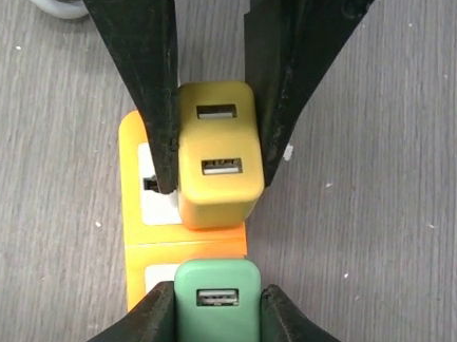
Q: Estimate how far from the lens the green plug at <216, 283> is. Round it. Reply in plain English.
A: 0.13 meters.
Q: Tell me the actual length of the yellow plug at <220, 156>. Round it. Reply in plain English.
A: About 0.05 meters.
Q: What's the distance from my viewpoint to the yellow plug at <220, 156>? Round it. Reply in plain English.
A: I'd estimate 0.14 meters.
Q: Is the width of the yellow plug at <220, 156> above 0.013 meters?
A: yes
